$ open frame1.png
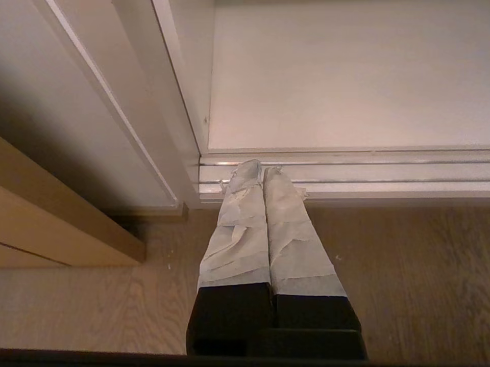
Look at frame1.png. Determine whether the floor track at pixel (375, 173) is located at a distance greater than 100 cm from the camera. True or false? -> False.
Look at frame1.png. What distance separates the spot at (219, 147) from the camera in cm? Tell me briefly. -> That's 72.2 cm.
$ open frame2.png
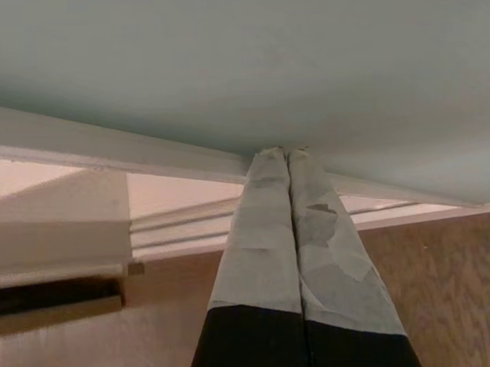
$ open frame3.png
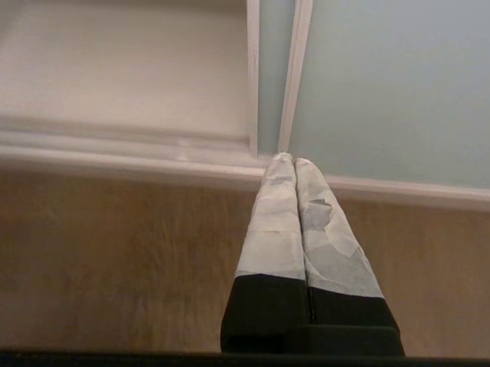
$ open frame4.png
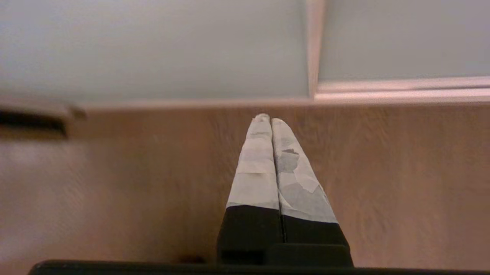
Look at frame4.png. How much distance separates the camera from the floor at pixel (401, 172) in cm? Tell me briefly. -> 71.5 cm from the camera.
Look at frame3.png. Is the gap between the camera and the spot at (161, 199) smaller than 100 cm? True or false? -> True.
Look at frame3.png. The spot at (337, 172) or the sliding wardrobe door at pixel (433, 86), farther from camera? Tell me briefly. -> The spot at (337, 172) is more distant.
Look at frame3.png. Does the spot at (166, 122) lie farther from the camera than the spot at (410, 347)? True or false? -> True.
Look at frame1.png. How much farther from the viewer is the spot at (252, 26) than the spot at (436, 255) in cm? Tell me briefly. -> Around 15.4 cm, I think.
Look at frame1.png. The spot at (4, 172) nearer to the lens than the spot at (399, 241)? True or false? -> True.
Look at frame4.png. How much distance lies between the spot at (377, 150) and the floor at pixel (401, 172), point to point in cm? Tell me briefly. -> approx 9.1 cm
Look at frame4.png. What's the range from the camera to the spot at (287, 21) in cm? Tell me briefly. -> About 31.5 cm from the camera.
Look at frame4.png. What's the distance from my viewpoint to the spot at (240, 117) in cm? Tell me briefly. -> Around 82.4 cm.
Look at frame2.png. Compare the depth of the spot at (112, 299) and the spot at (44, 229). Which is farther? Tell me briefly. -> The spot at (112, 299) is more distant.
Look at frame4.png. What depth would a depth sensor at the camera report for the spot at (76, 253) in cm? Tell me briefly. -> 93.4 cm from the camera.
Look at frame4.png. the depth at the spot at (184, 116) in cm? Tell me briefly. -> That's 87.0 cm.
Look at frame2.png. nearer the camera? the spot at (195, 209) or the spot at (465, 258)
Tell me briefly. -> The spot at (465, 258) sits closer.
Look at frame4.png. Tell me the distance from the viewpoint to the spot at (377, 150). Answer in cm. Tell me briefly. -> About 73.2 cm.
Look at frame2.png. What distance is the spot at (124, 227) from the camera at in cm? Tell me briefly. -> 111.5 cm, roughly.
